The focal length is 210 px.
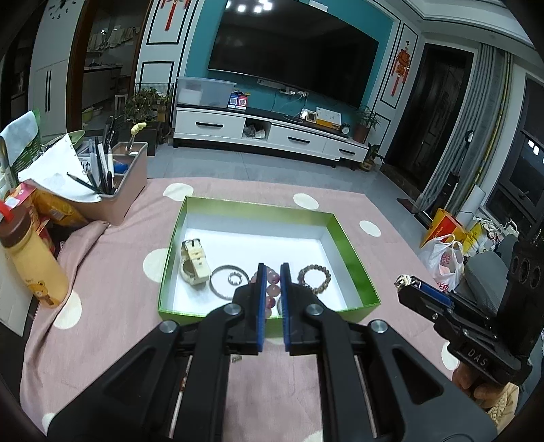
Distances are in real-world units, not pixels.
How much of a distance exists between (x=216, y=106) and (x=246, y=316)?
180.6cm

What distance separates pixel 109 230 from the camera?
296 millimetres

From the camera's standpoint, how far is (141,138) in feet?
4.325

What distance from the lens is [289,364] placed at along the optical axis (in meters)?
0.218

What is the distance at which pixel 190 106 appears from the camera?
144.3 cm

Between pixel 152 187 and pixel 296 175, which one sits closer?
pixel 152 187

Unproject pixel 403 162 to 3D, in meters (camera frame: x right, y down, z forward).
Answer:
(2.016, -0.804, 2.662)

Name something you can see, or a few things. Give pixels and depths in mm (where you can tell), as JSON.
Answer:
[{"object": "small toothed ring", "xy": [235, 278]}, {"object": "tabletop", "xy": [112, 272], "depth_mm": 242}]

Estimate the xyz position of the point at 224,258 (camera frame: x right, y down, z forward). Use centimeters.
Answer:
(-7.7, 7.1, 33.2)

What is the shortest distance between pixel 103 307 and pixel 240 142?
1.758 meters

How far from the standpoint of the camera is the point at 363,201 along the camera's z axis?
0.659 m

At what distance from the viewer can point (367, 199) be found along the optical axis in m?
0.683

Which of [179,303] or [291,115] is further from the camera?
[291,115]

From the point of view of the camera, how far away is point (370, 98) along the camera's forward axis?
6.615ft

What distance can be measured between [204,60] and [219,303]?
2014 mm

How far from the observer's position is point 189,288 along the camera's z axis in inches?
10.62

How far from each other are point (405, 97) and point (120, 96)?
428.1 cm

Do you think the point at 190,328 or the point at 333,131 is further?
the point at 333,131
